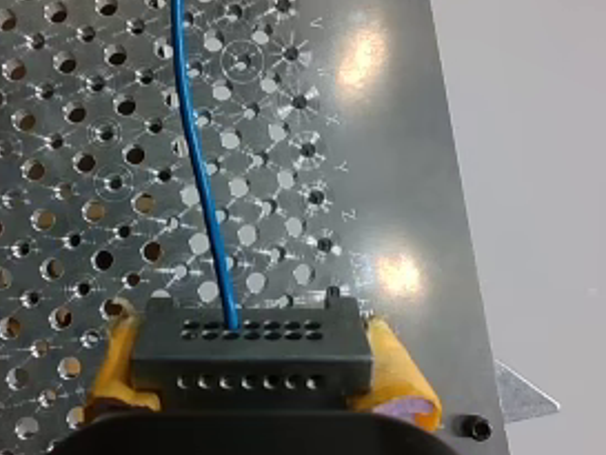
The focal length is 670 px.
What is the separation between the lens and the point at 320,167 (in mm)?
278

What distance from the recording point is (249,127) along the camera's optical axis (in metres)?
0.274

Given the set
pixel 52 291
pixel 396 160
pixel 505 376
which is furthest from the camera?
pixel 505 376

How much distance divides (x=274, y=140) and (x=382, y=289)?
0.250 ft

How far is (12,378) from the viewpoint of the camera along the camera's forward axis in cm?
25.3

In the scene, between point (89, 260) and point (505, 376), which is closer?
point (89, 260)

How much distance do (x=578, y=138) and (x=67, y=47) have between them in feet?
0.731

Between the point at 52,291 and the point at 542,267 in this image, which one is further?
the point at 542,267

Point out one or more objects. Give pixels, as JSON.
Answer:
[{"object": "black connector", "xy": [249, 354]}]

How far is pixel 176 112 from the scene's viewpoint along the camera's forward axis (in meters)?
0.269

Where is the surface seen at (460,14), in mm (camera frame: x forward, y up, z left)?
(303, 92, -68)

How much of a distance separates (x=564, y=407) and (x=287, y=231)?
15.0 centimetres

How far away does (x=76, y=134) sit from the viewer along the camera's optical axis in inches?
10.27

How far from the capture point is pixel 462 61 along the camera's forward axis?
0.303 m

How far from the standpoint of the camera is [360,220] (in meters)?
0.280

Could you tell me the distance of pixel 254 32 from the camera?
27.6 cm

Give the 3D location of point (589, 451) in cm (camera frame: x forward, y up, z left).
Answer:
(31.1, -10.1, -12.8)
